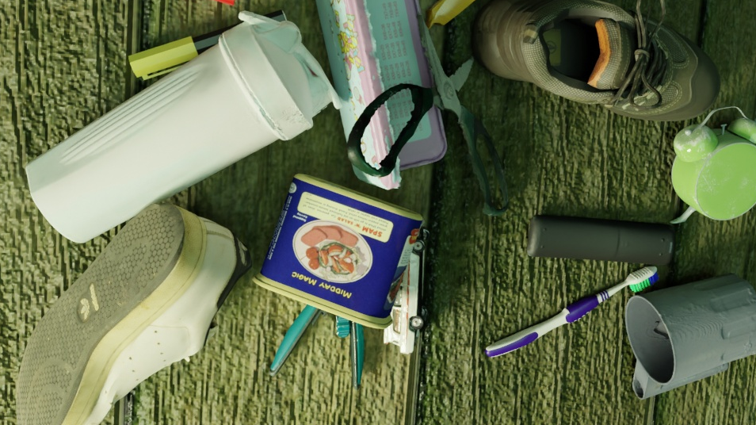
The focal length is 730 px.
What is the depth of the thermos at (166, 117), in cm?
54.7
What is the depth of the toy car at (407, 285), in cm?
63.8
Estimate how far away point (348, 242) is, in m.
0.563
